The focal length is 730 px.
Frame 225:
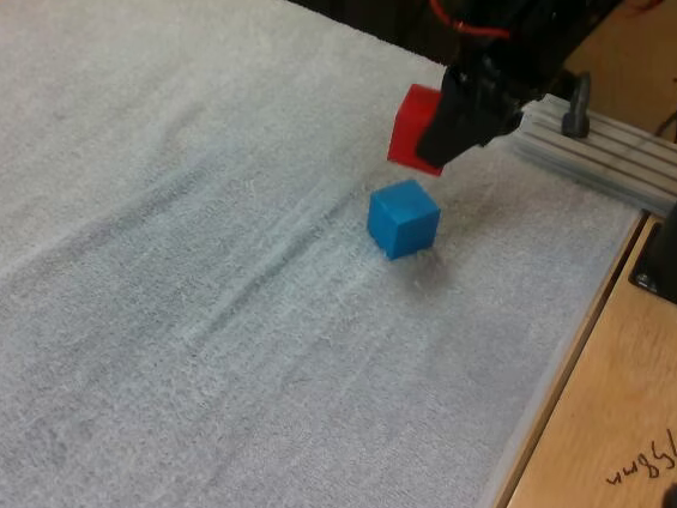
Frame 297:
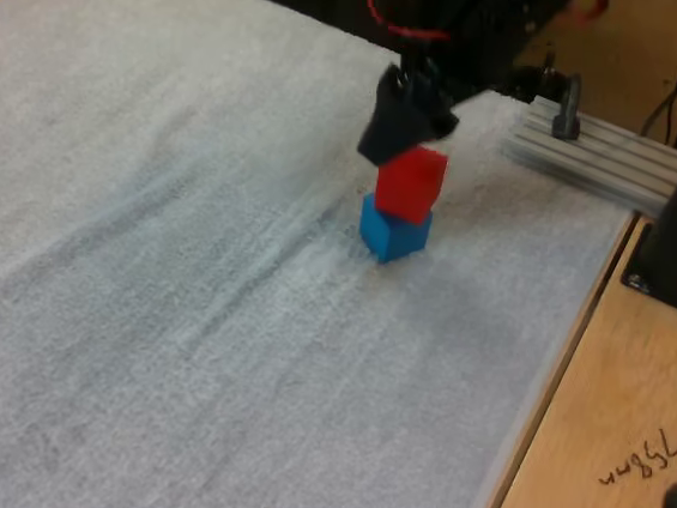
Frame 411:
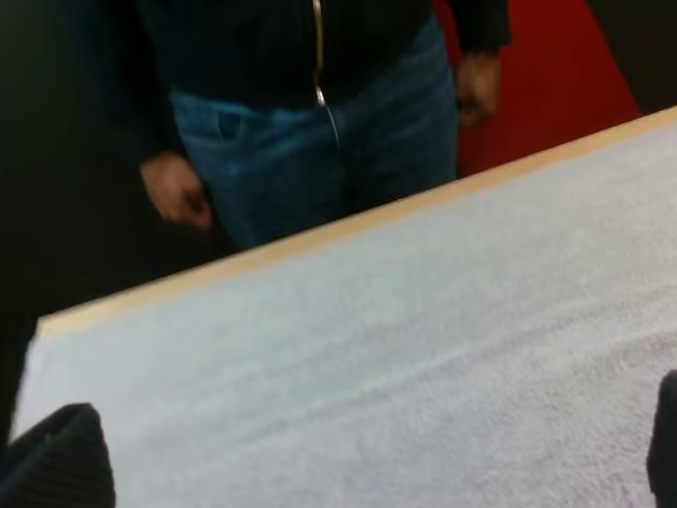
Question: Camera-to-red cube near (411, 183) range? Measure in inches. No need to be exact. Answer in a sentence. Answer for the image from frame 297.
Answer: The z-distance from the camera to the red cube near (411, 183) is 21 inches.

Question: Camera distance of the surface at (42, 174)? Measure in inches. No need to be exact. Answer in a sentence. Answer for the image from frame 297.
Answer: The distance from the camera to the surface at (42, 174) is 25 inches.

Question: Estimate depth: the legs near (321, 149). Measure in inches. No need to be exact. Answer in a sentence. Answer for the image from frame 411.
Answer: From the lens, the legs near (321, 149) are about 34 inches away.

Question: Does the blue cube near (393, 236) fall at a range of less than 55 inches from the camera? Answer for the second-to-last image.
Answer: Yes

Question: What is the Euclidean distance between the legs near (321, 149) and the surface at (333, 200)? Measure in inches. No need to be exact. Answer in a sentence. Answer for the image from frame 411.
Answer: The legs near (321, 149) and the surface at (333, 200) sit about 3 inches from each other.

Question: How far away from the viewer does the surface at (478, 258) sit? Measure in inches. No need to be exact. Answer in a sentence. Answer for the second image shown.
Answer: The image puts the surface at (478, 258) at a depth of 24 inches.

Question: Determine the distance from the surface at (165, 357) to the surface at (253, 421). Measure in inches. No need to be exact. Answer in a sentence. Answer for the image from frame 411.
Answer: The surface at (165, 357) and the surface at (253, 421) are 7 inches apart.

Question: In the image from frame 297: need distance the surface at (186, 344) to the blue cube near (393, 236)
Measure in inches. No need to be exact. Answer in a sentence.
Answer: In the real scene, the surface at (186, 344) and the blue cube near (393, 236) are separated by 7 inches, point to point.

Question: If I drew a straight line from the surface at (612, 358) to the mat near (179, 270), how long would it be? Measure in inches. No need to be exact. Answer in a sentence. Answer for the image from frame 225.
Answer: From the surface at (612, 358) to the mat near (179, 270) it is 13 inches.

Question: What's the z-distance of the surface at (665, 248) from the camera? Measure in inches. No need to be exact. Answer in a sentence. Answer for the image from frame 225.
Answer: Seen from the camera, the surface at (665, 248) lies at a depth of 22 inches.

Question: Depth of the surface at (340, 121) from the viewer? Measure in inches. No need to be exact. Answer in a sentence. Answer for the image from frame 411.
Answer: The surface at (340, 121) is at a depth of 33 inches.

